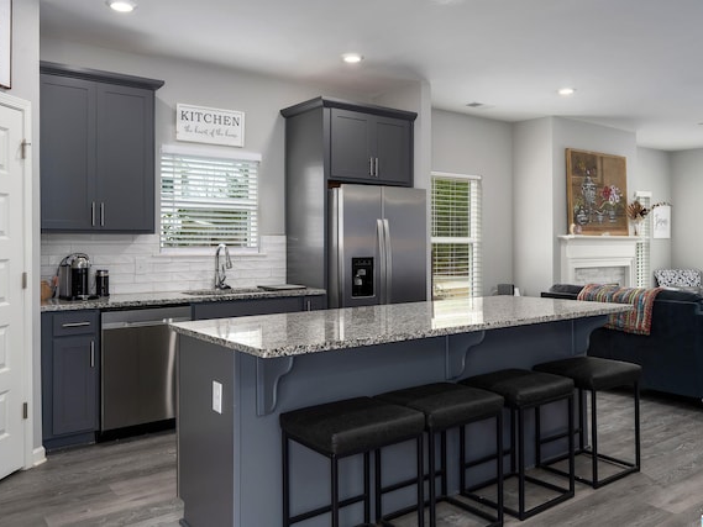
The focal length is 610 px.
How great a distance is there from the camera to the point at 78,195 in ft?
13.0

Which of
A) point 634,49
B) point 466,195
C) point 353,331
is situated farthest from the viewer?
point 466,195

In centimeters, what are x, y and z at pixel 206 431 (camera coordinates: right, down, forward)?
(-59, 69, 248)

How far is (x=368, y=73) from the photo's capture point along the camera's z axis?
5.22m

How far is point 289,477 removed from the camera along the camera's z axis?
246 cm

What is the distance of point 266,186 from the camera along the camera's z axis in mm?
5265

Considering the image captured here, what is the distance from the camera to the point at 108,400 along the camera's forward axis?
384cm

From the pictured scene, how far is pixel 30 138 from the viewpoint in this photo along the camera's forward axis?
11.2 ft

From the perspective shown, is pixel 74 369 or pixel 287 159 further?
pixel 287 159

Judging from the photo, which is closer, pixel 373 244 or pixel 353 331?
pixel 353 331

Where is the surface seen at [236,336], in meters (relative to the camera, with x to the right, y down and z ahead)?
(-0.43, 0.27, 2.26)

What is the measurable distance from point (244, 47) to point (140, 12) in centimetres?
87

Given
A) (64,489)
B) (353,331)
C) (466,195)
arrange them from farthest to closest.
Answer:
(466,195), (64,489), (353,331)

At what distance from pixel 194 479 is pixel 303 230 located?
285cm

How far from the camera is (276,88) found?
5.31 metres

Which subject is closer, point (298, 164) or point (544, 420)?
point (544, 420)

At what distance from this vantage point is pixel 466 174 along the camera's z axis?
6.86 m

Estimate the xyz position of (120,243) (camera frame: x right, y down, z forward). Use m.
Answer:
(-1.72, -0.15, 4.48)

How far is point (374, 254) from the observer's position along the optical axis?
5.03 meters

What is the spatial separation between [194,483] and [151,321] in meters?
1.63

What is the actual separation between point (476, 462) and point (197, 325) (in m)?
1.59

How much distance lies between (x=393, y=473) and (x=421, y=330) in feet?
2.66

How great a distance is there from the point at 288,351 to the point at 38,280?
2.19 metres
